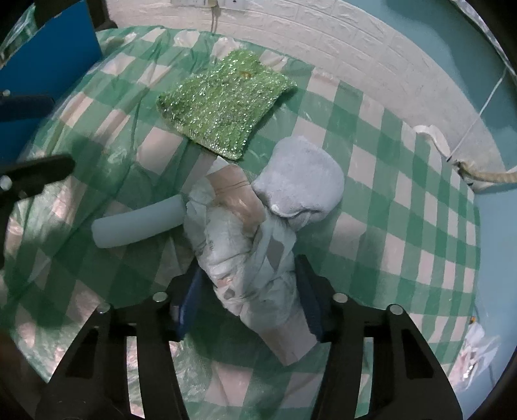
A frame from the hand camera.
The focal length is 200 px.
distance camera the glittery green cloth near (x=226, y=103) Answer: 14.3 centimeters
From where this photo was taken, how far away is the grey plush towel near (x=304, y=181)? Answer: 10.5 centimeters
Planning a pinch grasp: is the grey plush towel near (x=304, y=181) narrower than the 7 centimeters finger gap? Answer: Yes
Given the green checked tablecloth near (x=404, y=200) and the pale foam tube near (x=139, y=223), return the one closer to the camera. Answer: The pale foam tube
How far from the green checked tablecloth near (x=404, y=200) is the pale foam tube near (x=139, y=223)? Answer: 23.4 centimeters
